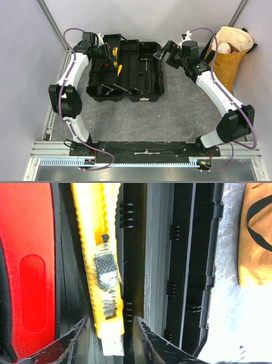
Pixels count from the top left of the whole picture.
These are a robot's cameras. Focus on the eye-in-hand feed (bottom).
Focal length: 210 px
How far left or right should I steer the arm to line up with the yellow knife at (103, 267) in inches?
left: 0.2 in
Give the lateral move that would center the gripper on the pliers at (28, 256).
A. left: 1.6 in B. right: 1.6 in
A. left: 1.6 in
